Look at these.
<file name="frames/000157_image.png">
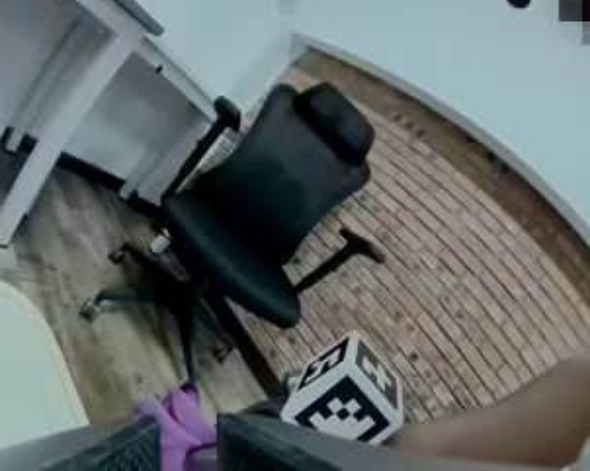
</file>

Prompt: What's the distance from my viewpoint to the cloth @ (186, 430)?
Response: 0.237 m from the camera.

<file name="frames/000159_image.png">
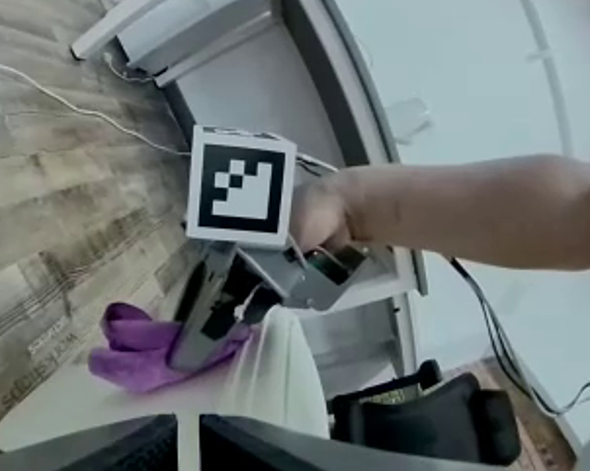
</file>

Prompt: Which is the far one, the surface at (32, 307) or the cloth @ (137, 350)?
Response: The surface at (32, 307) is further away.

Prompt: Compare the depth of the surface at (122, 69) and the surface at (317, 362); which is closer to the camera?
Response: The surface at (122, 69), it seems.

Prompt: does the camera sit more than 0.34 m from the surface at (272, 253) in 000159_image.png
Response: No

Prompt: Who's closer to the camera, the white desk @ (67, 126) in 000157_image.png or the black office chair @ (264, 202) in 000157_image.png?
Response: The white desk, I think.

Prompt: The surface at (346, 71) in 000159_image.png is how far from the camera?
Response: Estimated at 0.793 m.

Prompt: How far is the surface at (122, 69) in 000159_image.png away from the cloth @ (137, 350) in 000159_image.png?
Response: ~1.279 m

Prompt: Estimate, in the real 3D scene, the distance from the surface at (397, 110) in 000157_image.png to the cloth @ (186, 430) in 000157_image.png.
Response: roughly 1.564 m

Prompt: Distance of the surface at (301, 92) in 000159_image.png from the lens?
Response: The surface at (301, 92) in 000159_image.png sits about 1.479 m away.

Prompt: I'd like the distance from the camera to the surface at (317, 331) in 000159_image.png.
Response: The surface at (317, 331) in 000159_image.png sits about 1.873 m away.

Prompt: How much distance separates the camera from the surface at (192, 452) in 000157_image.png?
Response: 0.226 m or so.

